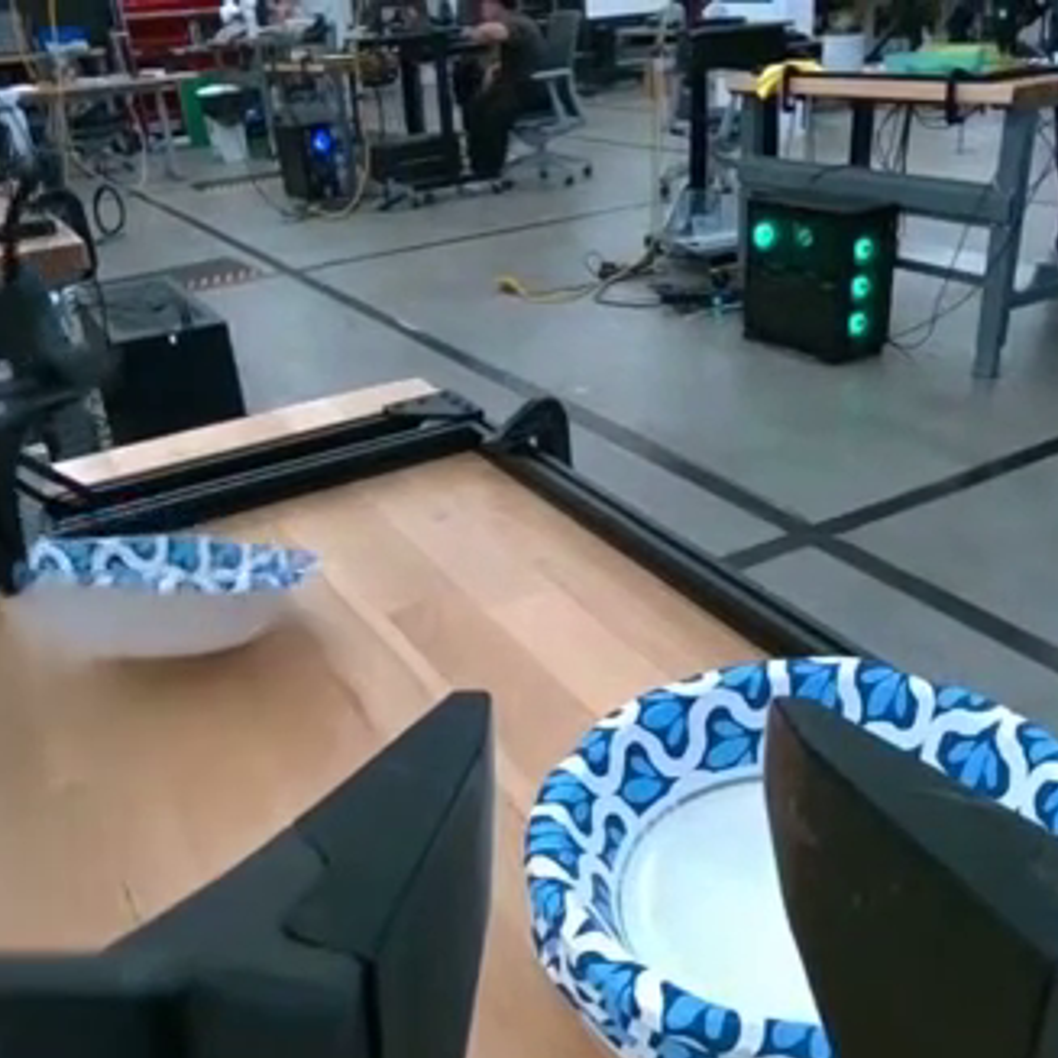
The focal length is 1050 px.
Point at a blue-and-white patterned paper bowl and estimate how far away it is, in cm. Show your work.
Location: (147, 596)
Opposite edges: (17, 600), (292, 592)
Size in the image = sqrt((292 - 17)^2 + (600 - 592)^2) = 275 px
True size: about 13.6 cm
Depth = focal length * true size / size in the image = 1050 * 13.6 / 275 = 51.9 cm
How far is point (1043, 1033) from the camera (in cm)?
6.0
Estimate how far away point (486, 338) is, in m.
3.893
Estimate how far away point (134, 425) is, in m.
2.256
